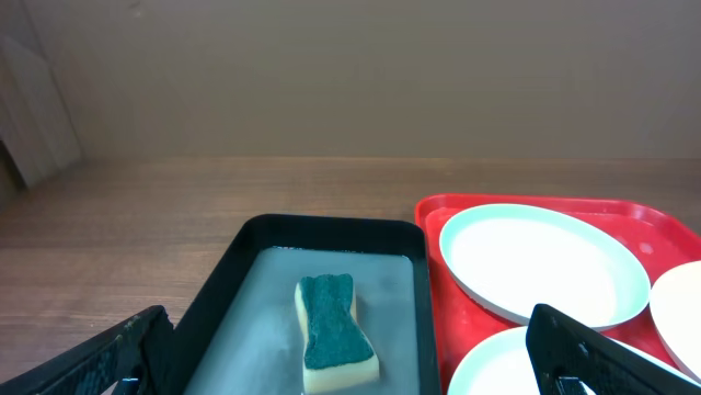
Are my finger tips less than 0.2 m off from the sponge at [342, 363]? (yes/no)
Yes.
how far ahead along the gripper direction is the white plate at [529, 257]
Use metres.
About 0.240 m.
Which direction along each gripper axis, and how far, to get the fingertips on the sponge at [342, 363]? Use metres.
0.005 m to the left, 0.136 m down, 0.098 m forward.
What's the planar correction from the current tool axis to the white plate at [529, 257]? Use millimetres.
190 mm to the right, 149 mm down.
